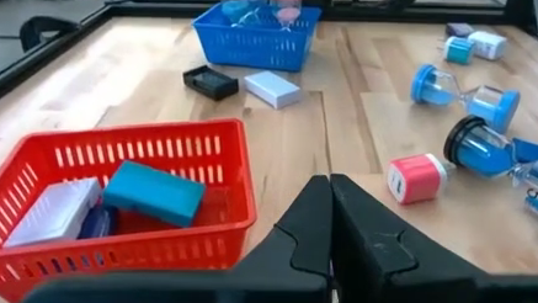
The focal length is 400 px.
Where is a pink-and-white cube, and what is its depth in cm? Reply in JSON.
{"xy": [416, 177], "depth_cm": 29.4}
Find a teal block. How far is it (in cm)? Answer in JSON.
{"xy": [153, 192], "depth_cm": 27.1}
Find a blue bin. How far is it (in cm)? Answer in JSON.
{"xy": [256, 36], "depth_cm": 49.9}
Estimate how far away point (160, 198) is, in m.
0.27
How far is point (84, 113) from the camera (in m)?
0.41
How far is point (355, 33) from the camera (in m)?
0.65
